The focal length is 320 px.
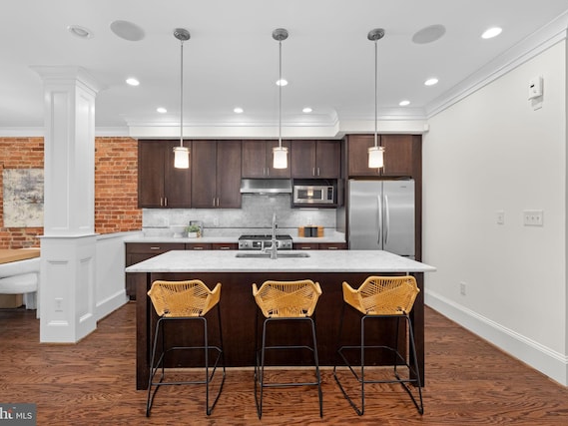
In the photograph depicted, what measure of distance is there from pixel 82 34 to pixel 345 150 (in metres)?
3.24

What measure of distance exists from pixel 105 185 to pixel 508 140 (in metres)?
5.47

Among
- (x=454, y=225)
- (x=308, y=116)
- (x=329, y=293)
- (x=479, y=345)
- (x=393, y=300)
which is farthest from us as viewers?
(x=308, y=116)

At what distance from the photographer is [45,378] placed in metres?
2.46

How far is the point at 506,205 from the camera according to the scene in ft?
9.55

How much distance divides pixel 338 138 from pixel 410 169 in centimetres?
113

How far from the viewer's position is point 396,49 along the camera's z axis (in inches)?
109

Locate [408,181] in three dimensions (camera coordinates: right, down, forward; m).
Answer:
(1.71, -0.44, 4.40)

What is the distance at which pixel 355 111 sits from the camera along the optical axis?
438 centimetres

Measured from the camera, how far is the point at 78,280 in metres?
3.19

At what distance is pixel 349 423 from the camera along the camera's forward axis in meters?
1.92

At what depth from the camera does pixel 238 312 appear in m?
2.51

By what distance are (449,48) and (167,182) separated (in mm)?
4018

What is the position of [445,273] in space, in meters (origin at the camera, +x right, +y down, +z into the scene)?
(1.97, 0.74, 3.92)

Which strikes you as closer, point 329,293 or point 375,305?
point 375,305

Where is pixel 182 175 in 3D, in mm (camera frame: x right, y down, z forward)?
(-1560, -582, 4966)

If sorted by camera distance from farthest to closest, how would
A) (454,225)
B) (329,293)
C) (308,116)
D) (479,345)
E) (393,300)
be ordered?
(308,116), (454,225), (479,345), (329,293), (393,300)

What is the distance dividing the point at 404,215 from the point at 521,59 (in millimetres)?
2168

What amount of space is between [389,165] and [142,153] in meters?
3.70

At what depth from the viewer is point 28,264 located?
3.77 m

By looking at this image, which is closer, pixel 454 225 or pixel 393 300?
pixel 393 300

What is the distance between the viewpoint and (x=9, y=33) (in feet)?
8.32
